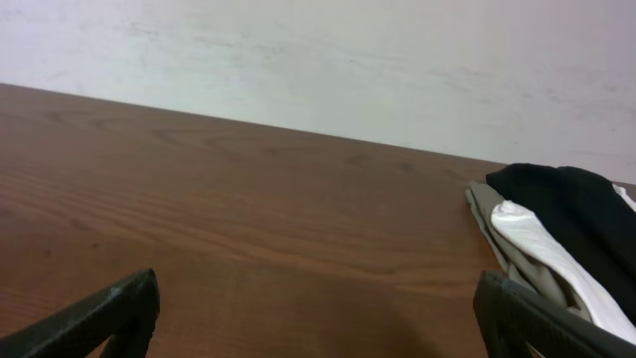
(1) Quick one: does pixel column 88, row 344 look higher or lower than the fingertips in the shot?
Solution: lower
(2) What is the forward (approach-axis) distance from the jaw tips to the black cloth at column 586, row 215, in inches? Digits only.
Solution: 10
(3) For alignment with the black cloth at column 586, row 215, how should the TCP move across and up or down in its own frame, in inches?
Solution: right 12, down 5
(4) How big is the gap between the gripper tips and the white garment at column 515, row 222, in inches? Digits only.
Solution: 14
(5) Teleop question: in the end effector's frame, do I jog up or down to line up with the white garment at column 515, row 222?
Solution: down
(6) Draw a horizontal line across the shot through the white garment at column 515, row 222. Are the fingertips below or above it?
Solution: below
